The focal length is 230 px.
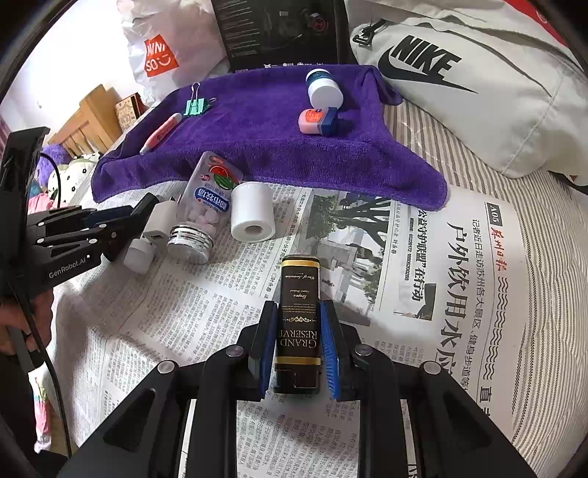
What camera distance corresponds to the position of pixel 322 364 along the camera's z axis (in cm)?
10.6

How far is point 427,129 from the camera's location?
0.200 metres

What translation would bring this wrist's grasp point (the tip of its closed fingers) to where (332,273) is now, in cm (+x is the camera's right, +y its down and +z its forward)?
(1.9, -2.3, 0.8)

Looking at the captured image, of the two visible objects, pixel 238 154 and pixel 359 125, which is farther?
pixel 359 125

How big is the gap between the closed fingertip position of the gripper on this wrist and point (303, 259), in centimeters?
3.2

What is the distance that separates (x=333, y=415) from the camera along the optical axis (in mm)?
89

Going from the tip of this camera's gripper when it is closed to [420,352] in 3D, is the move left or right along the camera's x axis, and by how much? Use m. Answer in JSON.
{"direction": "right", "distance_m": 0.068}

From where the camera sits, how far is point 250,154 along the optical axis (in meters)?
0.157

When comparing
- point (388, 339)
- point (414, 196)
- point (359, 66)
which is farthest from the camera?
point (359, 66)

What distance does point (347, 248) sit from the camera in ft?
0.468

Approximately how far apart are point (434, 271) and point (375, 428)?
4.37 inches

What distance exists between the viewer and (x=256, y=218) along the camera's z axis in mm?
133

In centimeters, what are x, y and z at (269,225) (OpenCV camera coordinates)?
(-1.8, -1.5, 13.9)

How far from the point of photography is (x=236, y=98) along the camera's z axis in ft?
0.892

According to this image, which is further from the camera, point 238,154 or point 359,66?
point 359,66

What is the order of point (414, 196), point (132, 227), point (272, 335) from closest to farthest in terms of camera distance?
1. point (272, 335)
2. point (414, 196)
3. point (132, 227)

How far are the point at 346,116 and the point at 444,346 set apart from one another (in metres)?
0.229

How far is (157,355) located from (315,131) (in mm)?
220

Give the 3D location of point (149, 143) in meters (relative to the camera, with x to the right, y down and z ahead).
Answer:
(-0.203, -0.145, 0.233)

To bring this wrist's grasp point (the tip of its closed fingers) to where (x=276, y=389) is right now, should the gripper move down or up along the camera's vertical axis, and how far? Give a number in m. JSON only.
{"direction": "down", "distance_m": 0.033}

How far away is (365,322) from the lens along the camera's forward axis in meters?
0.119

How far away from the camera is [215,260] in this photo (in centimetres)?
15.1

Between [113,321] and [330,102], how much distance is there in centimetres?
29.4

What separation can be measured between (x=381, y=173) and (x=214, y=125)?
21.3 cm

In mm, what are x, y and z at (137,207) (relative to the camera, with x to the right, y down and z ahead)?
(-161, -42, 180)

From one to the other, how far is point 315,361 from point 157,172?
22.5cm
